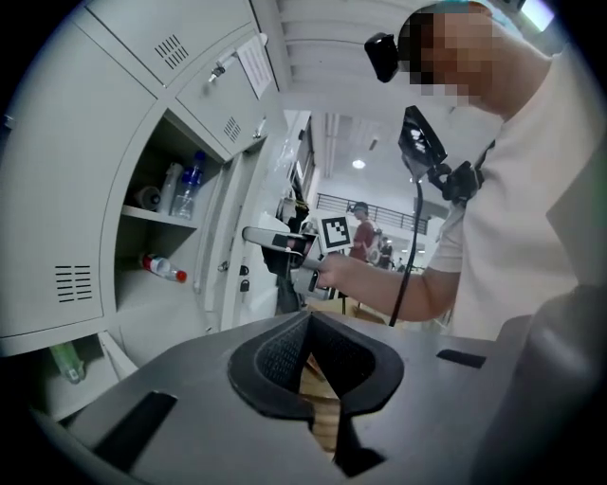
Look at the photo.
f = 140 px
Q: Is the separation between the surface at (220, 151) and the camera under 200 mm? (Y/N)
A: N
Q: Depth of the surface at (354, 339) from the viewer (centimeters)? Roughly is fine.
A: 7 cm
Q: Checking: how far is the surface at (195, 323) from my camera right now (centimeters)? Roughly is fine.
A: 37 cm
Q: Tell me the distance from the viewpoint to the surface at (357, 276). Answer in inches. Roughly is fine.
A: 11 in
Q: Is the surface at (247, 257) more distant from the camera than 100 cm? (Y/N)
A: N
